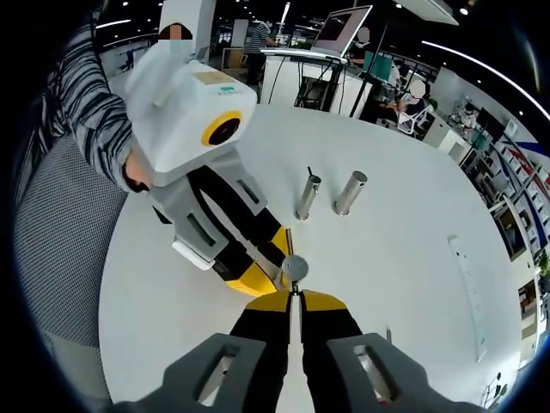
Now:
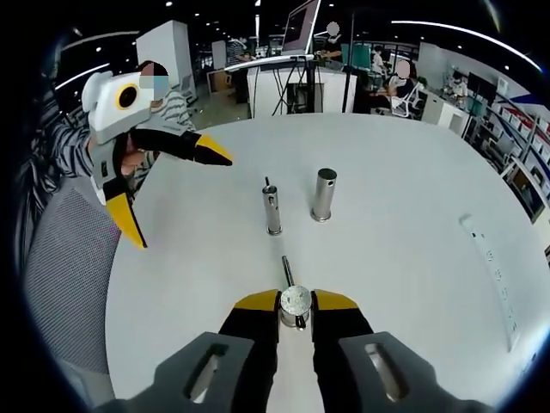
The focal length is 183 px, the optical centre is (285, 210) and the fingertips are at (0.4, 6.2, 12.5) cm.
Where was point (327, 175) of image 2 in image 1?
[360, 178]
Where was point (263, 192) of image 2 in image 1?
[309, 180]
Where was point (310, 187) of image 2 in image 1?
[334, 182]
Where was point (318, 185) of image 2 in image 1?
[349, 183]
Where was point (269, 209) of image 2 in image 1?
[308, 196]
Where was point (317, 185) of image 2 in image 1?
[348, 183]
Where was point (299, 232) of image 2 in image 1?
[320, 221]
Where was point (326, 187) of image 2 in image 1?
[356, 187]
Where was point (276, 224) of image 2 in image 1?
[306, 210]
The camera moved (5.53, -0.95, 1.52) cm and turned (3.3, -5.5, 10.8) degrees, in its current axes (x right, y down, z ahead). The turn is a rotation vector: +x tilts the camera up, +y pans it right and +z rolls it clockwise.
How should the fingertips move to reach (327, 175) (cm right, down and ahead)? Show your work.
In image 1: (360, 178)
Lens distortion: small
Corrected for the turn = (360, 178) rotated by (-3.3, 5.5, -10.8) degrees = (374, 172)
Parallax in x = 374 - 327 = 47 px
Pixels from centre = 374 - 285 = 89 px
Depth = (focal length * move right - pixels from centre * move ahead) / parallax = (183 * 5.53 - 89 * 1.52) / 47 = (1011.99 - 135.28) / 47 = 876.71 / 47 = 18.7 cm
Right of the camera ~ 4.4 cm
Down from the camera ~ -3.7 cm
Offset = (right, down, depth) - fingertips = (4.4, -3.7, 18.7) - (0.4, 6.2, 12.5) = (4.0, -9.9, 6.2) cm
Between the fingers? no
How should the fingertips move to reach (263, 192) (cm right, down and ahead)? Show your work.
In image 1: (309, 180)
Lens distortion: small
Corrected for the turn = (309, 180) rotated by (-3.3, 5.5, -10.8) degrees = (322, 185)
Parallax in x = 322 - 263 = 59 px
Pixels from centre = 322 - 285 = 37 px
Depth = (focal length * move right - pixels from centre * move ahead) / parallax = (183 * 5.53 - 37 * 1.52) / 59 = (1011.99 - 56.24) / 59 = 955.75 / 59 = 16.2 cm
Right of the camera = (x - centre x) * depth / focal length = (263 - 285) * 16.2 / 183 = -1.9 cm
Down from the camera = (y - centre y) * depth / focal length = (192 - 210) * 16.2 / 183 = -1.6 cm
Offset = (right, down, depth) - fingertips = (-1.9, -1.6, 16.2) - (0.4, 6.2, 12.5) = (-2.3, -7.8, 3.7) cm
Between the fingers? no
